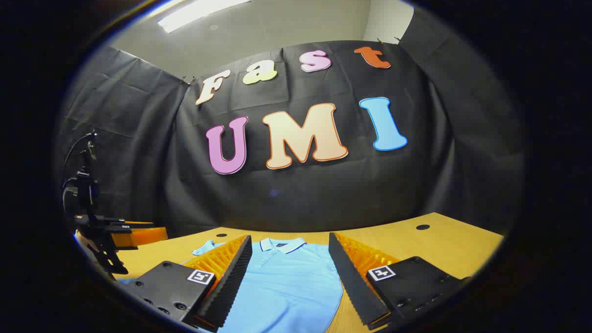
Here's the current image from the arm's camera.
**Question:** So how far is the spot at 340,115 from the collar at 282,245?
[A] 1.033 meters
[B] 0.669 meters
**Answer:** B

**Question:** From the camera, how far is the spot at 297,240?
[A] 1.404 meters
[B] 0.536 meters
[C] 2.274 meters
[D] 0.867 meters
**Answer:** B

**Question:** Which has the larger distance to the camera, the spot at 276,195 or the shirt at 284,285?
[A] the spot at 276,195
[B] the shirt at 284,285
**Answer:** A

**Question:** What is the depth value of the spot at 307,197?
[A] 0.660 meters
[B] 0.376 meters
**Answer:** A

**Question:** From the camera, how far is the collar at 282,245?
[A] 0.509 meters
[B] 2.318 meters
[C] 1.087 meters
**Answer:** A

